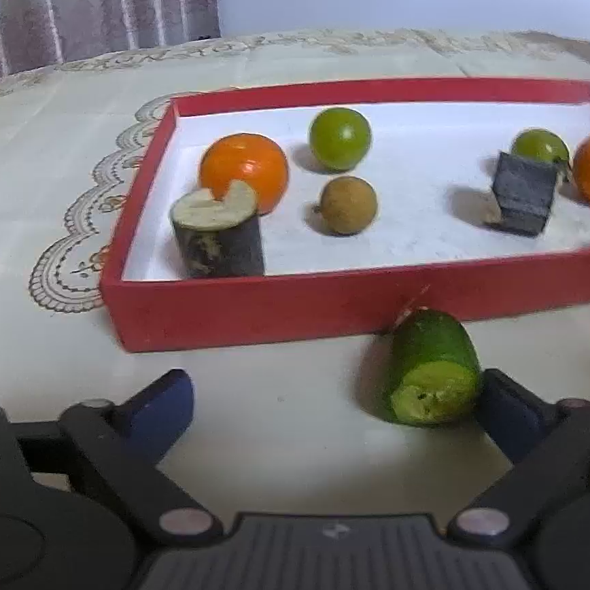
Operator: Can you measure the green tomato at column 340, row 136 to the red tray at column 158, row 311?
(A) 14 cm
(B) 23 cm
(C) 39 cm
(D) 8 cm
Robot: (A)
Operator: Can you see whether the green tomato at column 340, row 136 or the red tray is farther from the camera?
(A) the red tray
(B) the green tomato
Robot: (B)
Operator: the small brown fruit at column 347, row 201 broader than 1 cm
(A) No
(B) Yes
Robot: (B)
